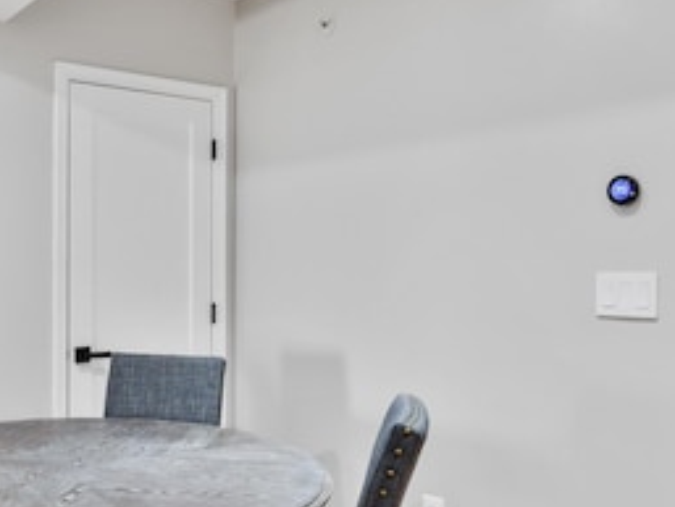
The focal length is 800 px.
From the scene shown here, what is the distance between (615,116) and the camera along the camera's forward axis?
2475mm

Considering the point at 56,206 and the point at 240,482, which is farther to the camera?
the point at 56,206

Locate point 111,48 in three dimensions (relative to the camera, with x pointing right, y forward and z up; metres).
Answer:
(-0.99, 3.38, 0.89)

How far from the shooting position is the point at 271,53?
3.60m

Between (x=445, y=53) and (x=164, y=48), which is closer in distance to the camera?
(x=445, y=53)

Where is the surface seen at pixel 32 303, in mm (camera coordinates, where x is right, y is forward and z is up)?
(-1246, 3100, -203)

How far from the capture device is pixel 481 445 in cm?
276

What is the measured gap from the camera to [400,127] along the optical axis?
3046 mm

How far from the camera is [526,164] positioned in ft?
8.78

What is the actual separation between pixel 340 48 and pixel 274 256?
915 mm

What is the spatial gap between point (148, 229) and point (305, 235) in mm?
692

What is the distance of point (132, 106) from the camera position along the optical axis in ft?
11.2

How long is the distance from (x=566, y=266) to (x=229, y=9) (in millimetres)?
2076

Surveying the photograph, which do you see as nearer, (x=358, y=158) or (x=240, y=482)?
(x=240, y=482)

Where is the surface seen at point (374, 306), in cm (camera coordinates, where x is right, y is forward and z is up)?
(12, 311, -20)

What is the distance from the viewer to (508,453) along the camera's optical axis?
2692 millimetres

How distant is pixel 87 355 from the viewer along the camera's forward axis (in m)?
3.24

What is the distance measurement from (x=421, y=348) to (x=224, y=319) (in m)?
1.11

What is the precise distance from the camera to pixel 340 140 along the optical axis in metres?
3.27

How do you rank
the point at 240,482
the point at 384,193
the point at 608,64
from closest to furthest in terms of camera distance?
the point at 240,482, the point at 608,64, the point at 384,193

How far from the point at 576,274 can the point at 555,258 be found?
81 millimetres

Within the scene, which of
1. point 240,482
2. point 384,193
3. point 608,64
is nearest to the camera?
point 240,482

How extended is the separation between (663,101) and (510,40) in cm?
55
